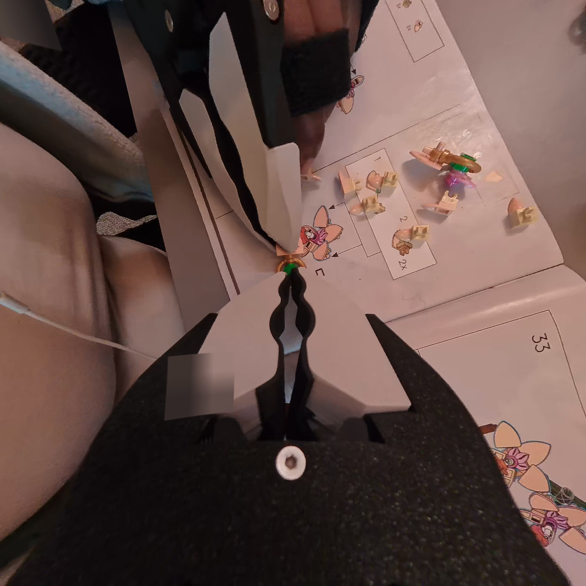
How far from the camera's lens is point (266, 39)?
7.7cm

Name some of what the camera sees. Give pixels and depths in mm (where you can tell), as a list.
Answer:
- small green stud [288, 269]
- open instruction booklet [450, 301]: 135 mm

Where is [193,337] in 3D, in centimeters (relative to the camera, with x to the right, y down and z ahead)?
(-3.4, 1.5, 8.3)

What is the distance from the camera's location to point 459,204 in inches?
5.37

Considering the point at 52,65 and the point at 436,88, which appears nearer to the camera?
the point at 436,88

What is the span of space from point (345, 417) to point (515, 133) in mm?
174

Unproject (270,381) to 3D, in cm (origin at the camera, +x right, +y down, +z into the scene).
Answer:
(-0.6, 2.5, 6.9)

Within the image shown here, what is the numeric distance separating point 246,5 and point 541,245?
165mm

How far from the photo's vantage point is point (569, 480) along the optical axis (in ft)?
0.397

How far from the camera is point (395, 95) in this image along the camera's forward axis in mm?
146

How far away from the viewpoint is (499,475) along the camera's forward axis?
0.168 ft

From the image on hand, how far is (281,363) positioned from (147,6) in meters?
0.153

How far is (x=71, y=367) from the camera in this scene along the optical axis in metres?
0.139

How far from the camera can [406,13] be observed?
0.481 ft

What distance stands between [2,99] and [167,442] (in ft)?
0.824

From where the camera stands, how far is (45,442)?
4.92 inches

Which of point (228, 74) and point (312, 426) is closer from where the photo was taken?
point (228, 74)
